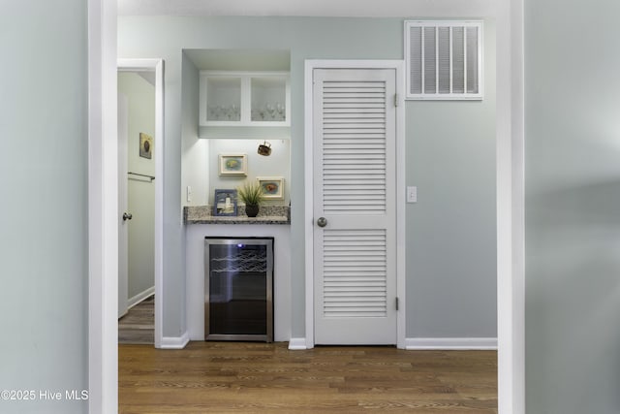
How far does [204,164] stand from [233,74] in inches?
33.2

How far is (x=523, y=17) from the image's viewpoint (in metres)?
1.38

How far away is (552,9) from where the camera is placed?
137 cm

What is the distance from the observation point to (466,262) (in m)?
2.75

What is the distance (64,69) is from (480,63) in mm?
2595

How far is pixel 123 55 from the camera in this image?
2750 millimetres

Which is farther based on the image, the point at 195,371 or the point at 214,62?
the point at 214,62

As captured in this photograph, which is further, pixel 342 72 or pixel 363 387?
pixel 342 72

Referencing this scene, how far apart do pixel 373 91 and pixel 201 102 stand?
1.45 metres

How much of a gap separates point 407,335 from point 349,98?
5.84ft

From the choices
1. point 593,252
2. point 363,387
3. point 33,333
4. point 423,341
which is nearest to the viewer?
point 33,333

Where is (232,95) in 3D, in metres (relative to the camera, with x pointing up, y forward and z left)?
(0.97, 3.29, 0.67)

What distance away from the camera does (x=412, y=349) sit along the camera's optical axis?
2725 millimetres

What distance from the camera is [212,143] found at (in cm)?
360

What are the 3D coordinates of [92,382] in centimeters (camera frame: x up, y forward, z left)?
(-62, 134, 77)

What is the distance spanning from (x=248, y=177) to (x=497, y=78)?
2542 millimetres

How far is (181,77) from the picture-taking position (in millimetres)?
2811

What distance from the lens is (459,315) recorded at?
2.75 m

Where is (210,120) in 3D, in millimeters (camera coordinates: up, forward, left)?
(733, 3227, 844)

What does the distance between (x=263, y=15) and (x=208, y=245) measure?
5.67ft

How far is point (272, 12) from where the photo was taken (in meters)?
2.68

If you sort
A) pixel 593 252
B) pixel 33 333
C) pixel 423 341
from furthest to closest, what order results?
pixel 423 341 → pixel 593 252 → pixel 33 333
